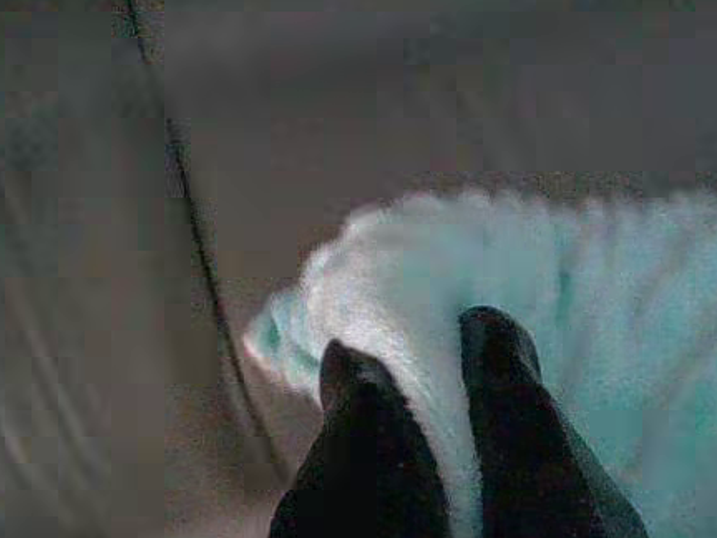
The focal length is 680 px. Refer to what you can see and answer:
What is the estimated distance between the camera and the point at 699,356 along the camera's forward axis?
0.098m

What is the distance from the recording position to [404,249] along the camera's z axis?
0.096 m

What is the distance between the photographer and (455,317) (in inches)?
3.38

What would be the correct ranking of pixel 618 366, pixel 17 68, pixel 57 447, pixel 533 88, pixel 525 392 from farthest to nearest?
pixel 17 68 > pixel 533 88 > pixel 57 447 > pixel 618 366 > pixel 525 392

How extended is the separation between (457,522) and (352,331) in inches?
0.95

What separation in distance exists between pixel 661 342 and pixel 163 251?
31.5 centimetres

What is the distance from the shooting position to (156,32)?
1.628ft

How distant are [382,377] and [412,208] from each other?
0.166 ft

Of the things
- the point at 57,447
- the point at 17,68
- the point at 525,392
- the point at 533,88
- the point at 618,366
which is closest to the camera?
the point at 525,392

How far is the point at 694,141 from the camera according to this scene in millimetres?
362

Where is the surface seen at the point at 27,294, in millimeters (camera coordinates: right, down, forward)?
(-179, 14, 371)

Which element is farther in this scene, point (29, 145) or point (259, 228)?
point (29, 145)

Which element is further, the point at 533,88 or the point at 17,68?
the point at 17,68

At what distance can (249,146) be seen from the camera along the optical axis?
414 mm

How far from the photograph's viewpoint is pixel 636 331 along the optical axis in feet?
0.339

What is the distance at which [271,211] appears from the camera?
0.382 metres

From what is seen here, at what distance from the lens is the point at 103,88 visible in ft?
1.556

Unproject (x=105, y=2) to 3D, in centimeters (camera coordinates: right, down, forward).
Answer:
(-19.2, -20.2, 53.1)

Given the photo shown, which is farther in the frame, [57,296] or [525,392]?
[57,296]

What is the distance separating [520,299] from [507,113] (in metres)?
0.304

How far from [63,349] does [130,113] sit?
178 millimetres

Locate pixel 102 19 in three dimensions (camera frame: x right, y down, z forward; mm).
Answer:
(-191, -186, 519)

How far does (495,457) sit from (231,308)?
299 millimetres
